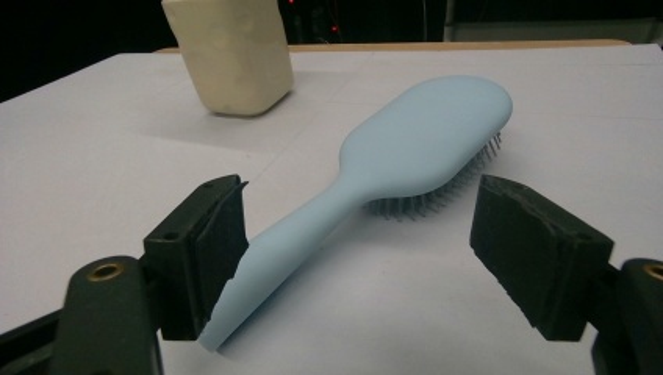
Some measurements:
Q1. What depth does the camera see the spot at <210, 267> at?
A1. 3.0 inches

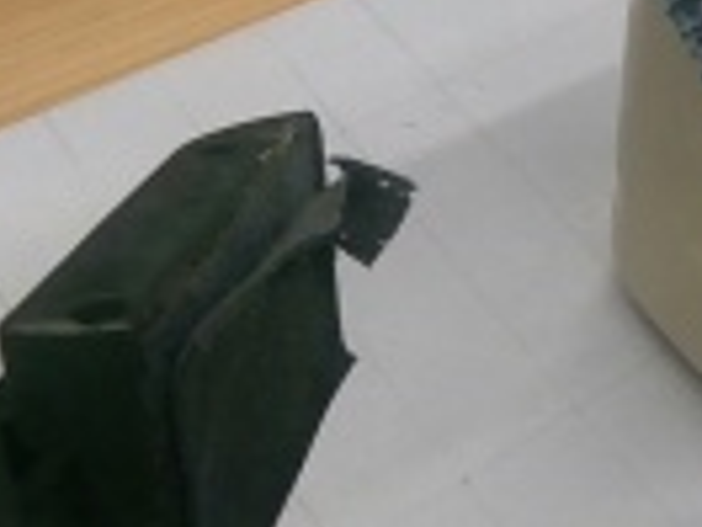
Q2. What depth does the camera see the spot at <656, 274> at?
A2. 9.6 inches

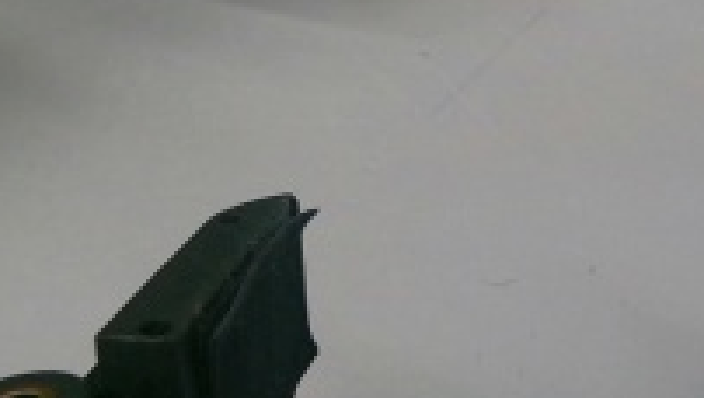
Q3. What depth does the camera see the spot at <691, 172> at?
A3. 7.5 inches

